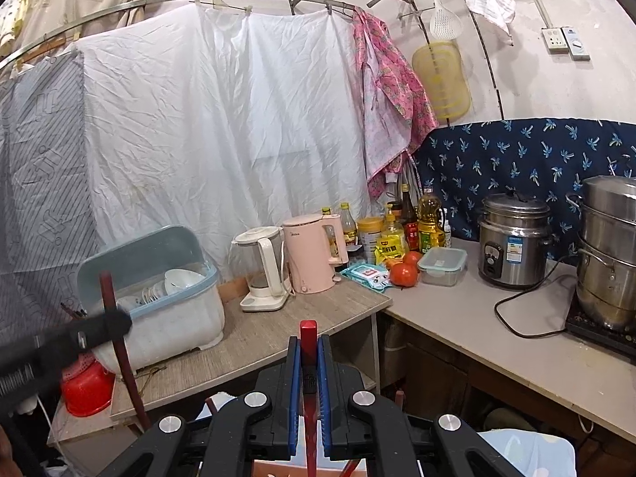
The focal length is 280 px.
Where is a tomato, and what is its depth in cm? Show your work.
Pixel: (403, 274)
Opposite edges: (389, 274), (418, 274)
Apparent span = 418 - 389 = 29 px
Real span: about 9.4 cm
Depth = focal length * real span / apparent span = 280 * 9.4 / 29 = 90.8 cm
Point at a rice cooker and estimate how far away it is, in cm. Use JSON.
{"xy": [514, 230], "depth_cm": 61.5}
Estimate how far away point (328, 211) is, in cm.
101.8
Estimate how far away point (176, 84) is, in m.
0.639
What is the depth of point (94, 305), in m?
0.623
